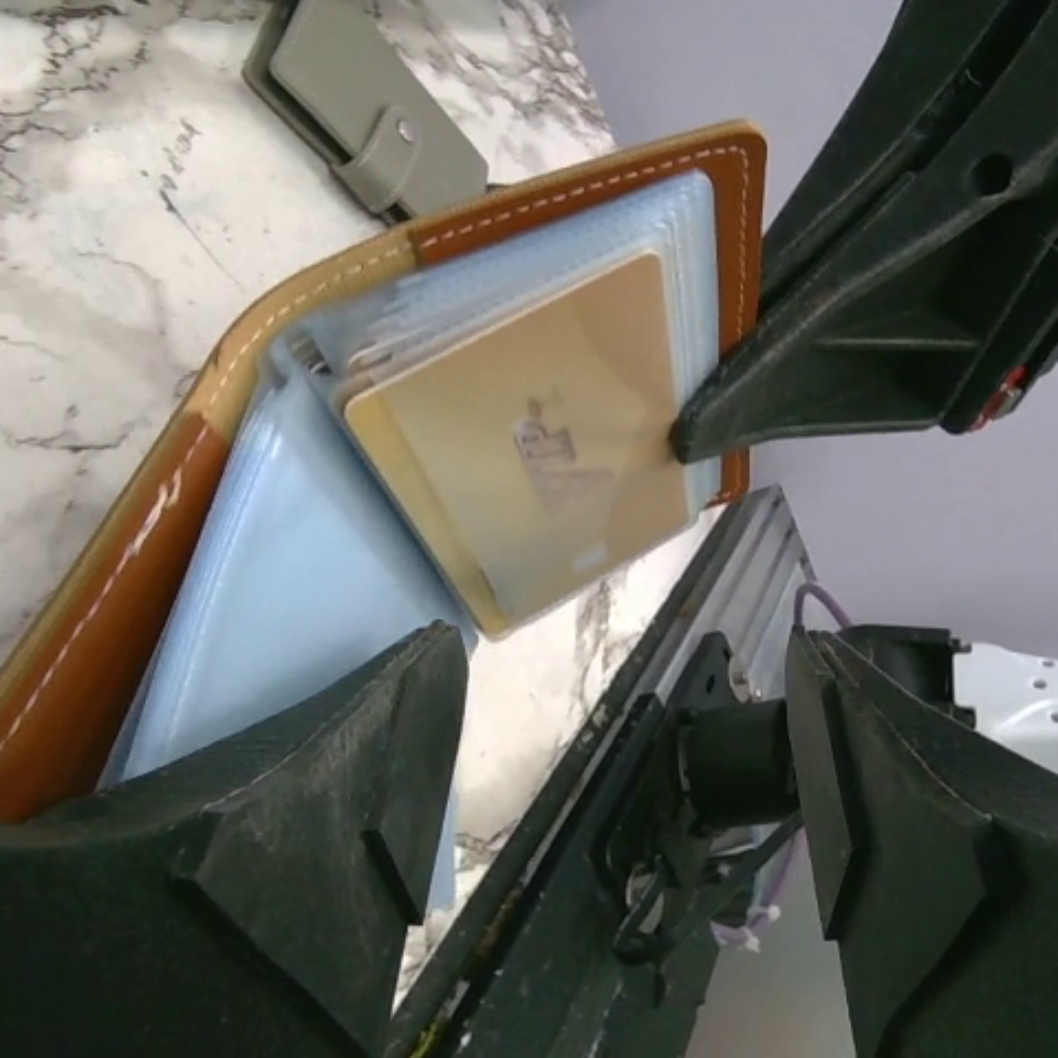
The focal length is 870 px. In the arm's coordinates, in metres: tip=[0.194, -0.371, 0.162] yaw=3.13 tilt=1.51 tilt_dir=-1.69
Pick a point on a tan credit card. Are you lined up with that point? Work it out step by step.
Tan credit card: at (519, 446)
Going straight down, the gripper lands at: (112, 778)
Gap right in the image ≈ -0.025 m, after correcting for the viewing angle (in raw pixels, the point is right of the landing spot)
Gap up in the image ≈ 0.030 m
Image right, in the arm's axes = (cos(yaw), sin(yaw)) = (cos(3.13), sin(3.13)) = (-1.000, 0.012)
Image up, in the arm's axes = (-sin(yaw), cos(yaw)) = (-0.012, -1.000)
Move = gap right * image right + gap up * image up = -0.025 * (-1.000, 0.012) + 0.030 * (-0.012, -1.000) = (0.025, -0.030) m
New position = tip + move = (0.194, -0.371) + (0.025, -0.030) = (0.219, -0.401) m
Length of the move = sqrt(0.025^2 + (-0.030)^2) = 0.039 m
Lined up (within 0.02 m)? 0.039 >= 0.02, so no
